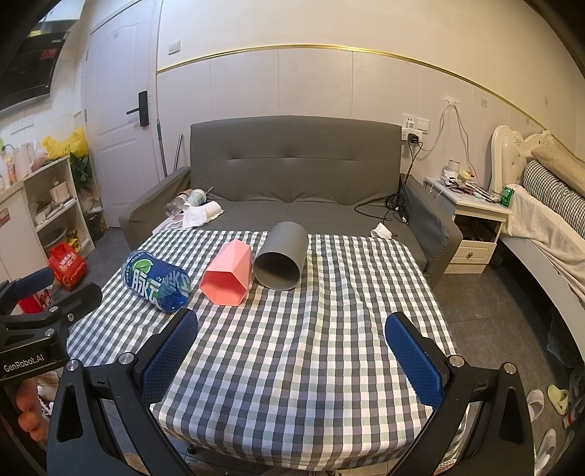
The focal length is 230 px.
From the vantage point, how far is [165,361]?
6.9 centimetres

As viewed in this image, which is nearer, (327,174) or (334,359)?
(334,359)

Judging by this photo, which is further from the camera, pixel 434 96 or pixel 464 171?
pixel 464 171

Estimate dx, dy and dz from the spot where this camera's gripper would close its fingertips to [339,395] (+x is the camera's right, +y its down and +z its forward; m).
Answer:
(0.048, 0.120, 0.068)

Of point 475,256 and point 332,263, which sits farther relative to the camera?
point 475,256

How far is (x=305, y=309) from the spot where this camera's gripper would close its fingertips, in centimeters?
17.8

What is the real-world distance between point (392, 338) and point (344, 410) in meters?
0.150

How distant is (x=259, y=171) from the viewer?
1125 mm

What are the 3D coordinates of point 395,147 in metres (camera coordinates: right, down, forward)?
(0.533, -0.512, 1.003)

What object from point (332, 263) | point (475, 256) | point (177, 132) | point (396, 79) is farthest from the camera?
point (177, 132)

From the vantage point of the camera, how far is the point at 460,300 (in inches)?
36.38

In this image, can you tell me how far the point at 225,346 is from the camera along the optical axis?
24.9 centimetres

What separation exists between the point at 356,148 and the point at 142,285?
1.082 metres

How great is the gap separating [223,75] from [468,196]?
1.490m

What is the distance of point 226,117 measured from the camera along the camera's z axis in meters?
1.103

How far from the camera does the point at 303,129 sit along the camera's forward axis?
1022 mm

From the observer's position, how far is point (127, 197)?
143.3 cm

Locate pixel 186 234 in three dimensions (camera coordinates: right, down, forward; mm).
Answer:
(-245, -27, 479)

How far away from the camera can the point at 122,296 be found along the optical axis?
0.303 metres

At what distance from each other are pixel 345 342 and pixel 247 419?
14.8 cm

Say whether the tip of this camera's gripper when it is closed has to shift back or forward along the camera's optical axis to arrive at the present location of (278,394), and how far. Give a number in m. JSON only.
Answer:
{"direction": "forward", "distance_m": 0.070}

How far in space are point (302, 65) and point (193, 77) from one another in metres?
0.643

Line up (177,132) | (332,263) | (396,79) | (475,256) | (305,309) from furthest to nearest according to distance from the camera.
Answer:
(177,132), (475,256), (396,79), (332,263), (305,309)

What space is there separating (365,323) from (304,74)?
121.7cm

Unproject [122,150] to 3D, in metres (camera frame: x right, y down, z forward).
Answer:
(-1.280, -0.718, 1.222)

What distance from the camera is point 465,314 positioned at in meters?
0.847

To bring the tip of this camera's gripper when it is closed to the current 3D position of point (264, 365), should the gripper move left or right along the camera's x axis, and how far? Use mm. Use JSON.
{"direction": "left", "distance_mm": 33}
